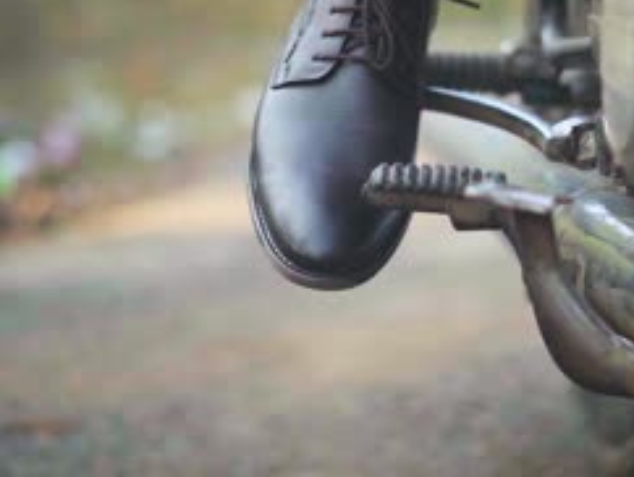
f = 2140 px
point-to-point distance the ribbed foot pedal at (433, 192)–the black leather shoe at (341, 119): 0.2 m
